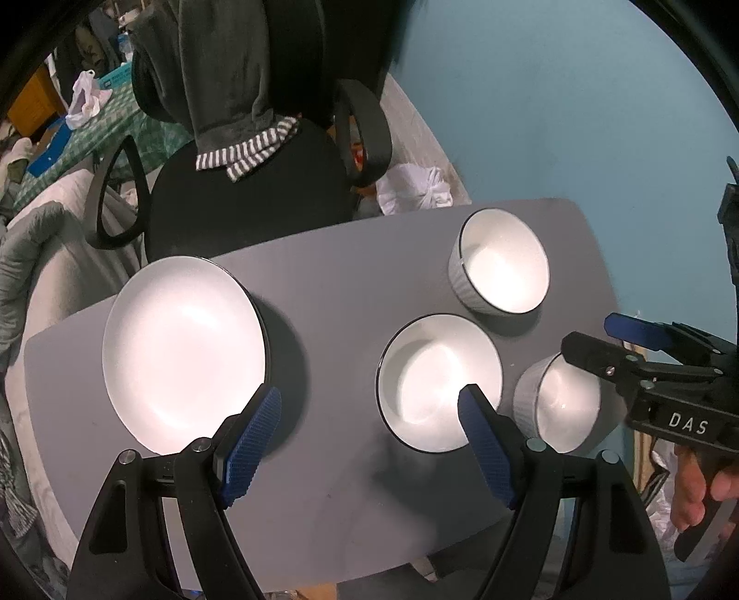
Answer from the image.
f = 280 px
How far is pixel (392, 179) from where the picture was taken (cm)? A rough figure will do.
about 67 centimeters
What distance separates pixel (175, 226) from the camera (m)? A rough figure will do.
about 0.45 meters
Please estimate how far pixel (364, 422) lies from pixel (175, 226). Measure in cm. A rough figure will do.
about 51 centimeters
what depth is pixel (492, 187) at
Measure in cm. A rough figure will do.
about 54 centimeters
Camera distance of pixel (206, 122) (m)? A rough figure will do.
about 0.45 meters
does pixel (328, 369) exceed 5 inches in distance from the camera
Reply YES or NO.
YES
